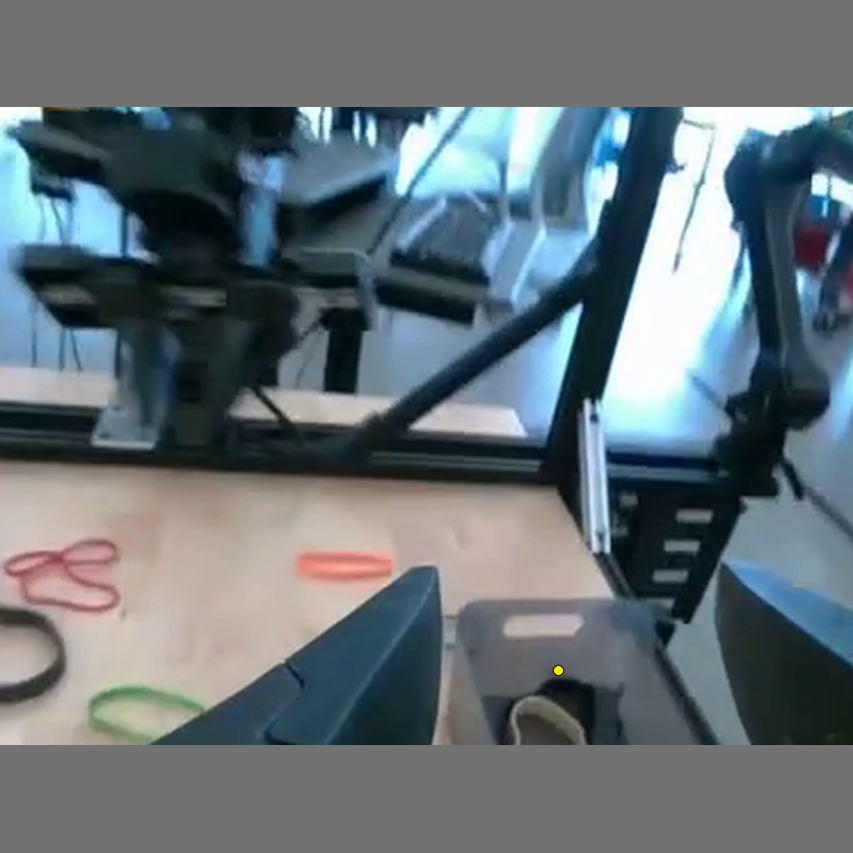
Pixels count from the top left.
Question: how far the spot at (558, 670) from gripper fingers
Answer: About 0.427m from the spot at (558, 670).

